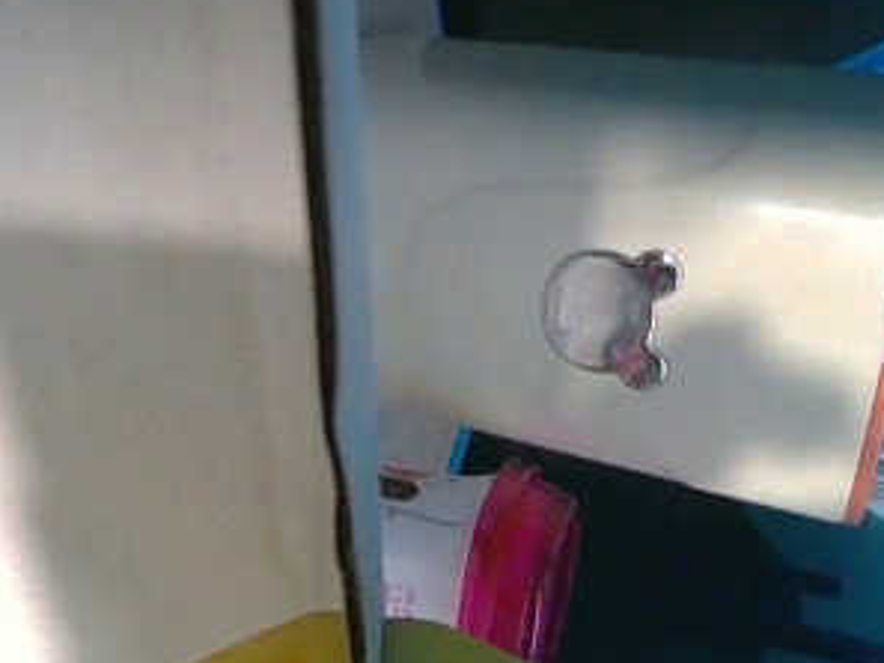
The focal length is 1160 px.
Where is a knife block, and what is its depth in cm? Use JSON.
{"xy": [647, 266], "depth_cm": 34.6}
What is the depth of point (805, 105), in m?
0.348
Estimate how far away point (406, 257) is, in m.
0.375
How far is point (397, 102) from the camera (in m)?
0.376
